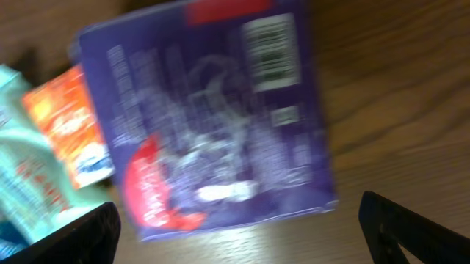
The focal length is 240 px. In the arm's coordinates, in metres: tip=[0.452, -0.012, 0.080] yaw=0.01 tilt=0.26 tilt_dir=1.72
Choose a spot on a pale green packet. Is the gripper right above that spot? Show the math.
Pale green packet: at (42, 204)
Going straight down, the gripper lands at: (237, 157)
Error right in the image ≈ -0.135 m
Error up in the image ≈ -0.029 m
Image right, in the arm's axes = (cos(yaw), sin(yaw)) = (cos(0.01), sin(0.01)) = (1.000, 0.010)
Image up, in the arm's axes = (-sin(yaw), cos(yaw)) = (-0.010, 1.000)
Move = error right × image right + error up × image up = -0.135 × (1.000, 0.010) + (-0.029) × (-0.010, 1.000) = (-0.135, -0.030) m
Target = tip + move = (0.452, -0.012) + (-0.135, -0.030) = (0.317, -0.042) m
Distance to move = √((-0.135)² + (-0.030)²) = 0.138 m
Lined up (within 0.02 m)? 0.138 ≥ 0.02, so no
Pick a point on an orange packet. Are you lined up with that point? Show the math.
Orange packet: at (57, 103)
Going straight down, the gripper lands at: (237, 157)
Error right in the image ≈ -0.115 m
Error up in the image ≈ 0.042 m
Image right, in the arm's axes = (cos(yaw), sin(yaw)) = (cos(0.01), sin(0.01)) = (1.000, 0.010)
Image up, in the arm's axes = (-sin(yaw), cos(yaw)) = (-0.010, 1.000)
Move = error right × image right + error up × image up = -0.115 × (1.000, 0.010) + 0.042 × (-0.010, 1.000) = (-0.115, 0.041) m
Target = tip + move = (0.452, -0.012) + (-0.115, 0.041) = (0.337, 0.029) m
Distance to move = √((-0.115)² + 0.041²) = 0.122 m
Lined up (within 0.02 m)? 0.122 ≥ 0.02, so no
